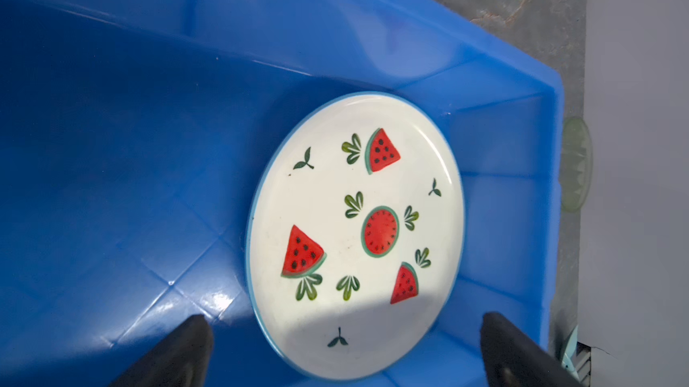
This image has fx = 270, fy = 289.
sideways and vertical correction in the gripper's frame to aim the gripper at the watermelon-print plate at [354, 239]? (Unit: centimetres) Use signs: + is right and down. [1.4, 4.9]
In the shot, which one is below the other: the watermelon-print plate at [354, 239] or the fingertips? the fingertips
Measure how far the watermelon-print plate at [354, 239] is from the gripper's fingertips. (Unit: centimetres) 12.0
